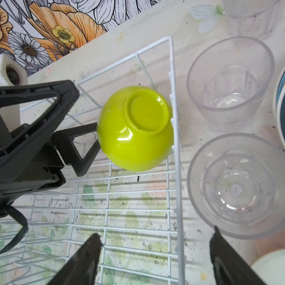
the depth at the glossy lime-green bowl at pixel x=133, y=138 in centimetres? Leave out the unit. 16.8
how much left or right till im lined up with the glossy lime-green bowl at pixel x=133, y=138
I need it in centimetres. left: 2.1
